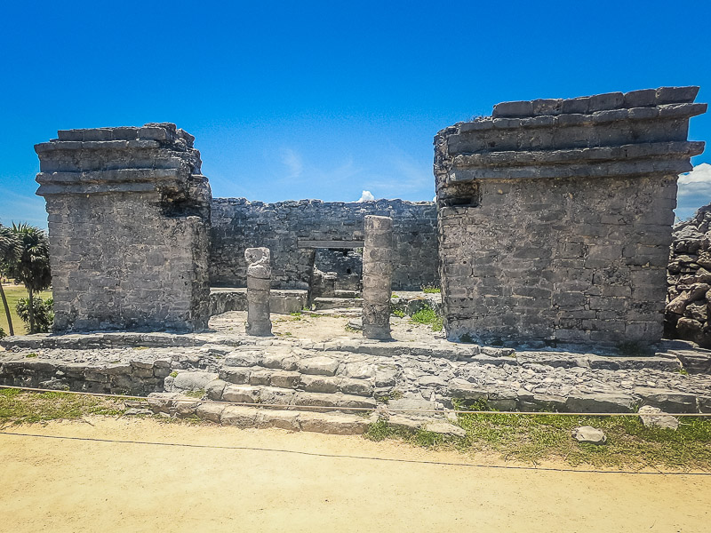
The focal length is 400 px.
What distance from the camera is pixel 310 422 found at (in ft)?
17.6

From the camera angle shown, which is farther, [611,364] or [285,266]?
[285,266]

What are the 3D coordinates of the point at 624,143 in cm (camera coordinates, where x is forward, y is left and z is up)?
(660, -442, 202)

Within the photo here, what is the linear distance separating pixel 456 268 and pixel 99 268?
7137 millimetres

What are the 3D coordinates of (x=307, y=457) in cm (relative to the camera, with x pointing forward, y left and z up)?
(473, 57, -226)

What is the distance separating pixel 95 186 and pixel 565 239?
29.4ft

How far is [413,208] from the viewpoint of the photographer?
53.0 ft

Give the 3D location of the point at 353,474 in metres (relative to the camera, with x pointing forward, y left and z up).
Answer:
(4.37, 0.02, -2.27)

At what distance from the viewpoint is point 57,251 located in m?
8.30

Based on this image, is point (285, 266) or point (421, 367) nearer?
point (421, 367)

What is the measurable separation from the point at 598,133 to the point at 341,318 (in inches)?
324

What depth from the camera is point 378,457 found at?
4707 millimetres

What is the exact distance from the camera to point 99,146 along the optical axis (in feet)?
26.5

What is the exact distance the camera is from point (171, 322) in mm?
8219

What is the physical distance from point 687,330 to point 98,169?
11870 mm

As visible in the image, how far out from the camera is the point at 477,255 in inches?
280

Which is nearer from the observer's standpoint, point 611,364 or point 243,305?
point 611,364

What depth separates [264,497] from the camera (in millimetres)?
4027

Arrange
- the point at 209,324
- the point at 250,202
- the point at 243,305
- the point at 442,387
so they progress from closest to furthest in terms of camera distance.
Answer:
1. the point at 442,387
2. the point at 209,324
3. the point at 243,305
4. the point at 250,202

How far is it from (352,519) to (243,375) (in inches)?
125

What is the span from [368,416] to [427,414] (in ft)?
2.60

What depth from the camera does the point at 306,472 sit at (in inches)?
175

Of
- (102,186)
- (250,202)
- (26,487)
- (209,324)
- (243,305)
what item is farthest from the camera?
(250,202)
